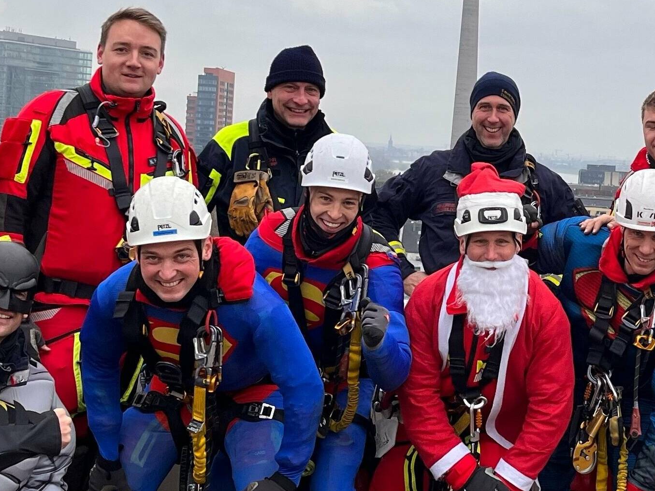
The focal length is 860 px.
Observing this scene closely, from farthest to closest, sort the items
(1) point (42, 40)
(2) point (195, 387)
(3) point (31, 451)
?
(1) point (42, 40) → (2) point (195, 387) → (3) point (31, 451)

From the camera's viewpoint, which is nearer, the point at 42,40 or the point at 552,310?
the point at 552,310

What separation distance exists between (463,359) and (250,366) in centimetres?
119

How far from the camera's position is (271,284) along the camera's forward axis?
501 centimetres

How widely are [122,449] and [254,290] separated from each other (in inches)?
48.8

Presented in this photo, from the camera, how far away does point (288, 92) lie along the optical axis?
594 centimetres

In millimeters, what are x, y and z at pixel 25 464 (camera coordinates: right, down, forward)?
(-1419, 1031, 4017)

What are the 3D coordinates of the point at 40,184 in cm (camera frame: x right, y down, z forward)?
(-174, -37, 513)

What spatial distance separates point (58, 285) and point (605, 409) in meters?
3.33

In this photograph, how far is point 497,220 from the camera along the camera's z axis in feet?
15.4

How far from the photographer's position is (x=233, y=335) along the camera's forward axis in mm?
4564

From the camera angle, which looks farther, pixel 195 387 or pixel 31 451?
pixel 195 387

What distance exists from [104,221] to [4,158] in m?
0.71

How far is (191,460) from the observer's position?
15.8 ft

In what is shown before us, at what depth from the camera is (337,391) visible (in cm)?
510

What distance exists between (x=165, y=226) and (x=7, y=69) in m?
32.0

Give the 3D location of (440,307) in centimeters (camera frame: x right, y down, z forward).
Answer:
(64, 35, 493)

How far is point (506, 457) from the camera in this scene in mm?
4839

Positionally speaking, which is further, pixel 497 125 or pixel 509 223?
pixel 497 125

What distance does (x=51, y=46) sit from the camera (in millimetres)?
36406

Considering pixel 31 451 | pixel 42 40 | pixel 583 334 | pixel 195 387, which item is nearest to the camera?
pixel 31 451

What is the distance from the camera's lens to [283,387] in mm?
4493

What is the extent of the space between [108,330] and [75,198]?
986mm
